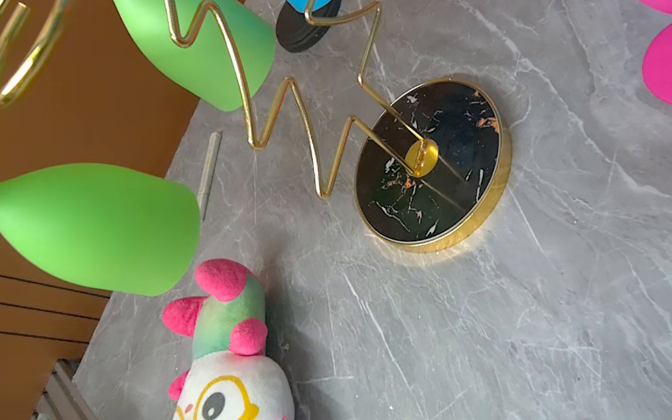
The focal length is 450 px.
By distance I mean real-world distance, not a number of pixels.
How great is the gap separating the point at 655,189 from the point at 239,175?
19.12 inches

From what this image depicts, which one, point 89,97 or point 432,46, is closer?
point 432,46

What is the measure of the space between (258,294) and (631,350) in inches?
13.03

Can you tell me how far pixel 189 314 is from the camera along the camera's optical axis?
0.482 metres

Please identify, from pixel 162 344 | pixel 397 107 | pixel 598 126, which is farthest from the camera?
pixel 162 344

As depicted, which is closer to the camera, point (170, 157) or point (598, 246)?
point (598, 246)

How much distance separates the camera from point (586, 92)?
13.06 inches

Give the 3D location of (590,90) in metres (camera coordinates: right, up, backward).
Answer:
(0.205, 0.090, -0.329)

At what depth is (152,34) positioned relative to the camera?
0.325m

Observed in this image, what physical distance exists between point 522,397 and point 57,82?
0.725 meters

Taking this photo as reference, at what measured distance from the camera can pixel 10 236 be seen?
0.291 meters

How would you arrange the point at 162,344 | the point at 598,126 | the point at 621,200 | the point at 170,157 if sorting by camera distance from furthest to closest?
the point at 170,157 → the point at 162,344 → the point at 598,126 → the point at 621,200

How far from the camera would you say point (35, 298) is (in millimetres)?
742

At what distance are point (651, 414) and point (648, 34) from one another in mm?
256

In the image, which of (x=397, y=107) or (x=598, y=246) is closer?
(x=598, y=246)

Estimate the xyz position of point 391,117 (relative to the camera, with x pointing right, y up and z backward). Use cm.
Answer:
(5.8, 8.8, -44.1)

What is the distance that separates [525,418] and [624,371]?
71mm

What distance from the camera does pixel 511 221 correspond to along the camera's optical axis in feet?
1.119

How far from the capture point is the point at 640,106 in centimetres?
30.0

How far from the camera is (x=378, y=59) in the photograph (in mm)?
512

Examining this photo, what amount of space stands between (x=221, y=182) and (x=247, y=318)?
250 millimetres

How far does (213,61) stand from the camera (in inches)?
13.46

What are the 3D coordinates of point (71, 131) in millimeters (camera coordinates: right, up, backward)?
(-386, 113, -725)
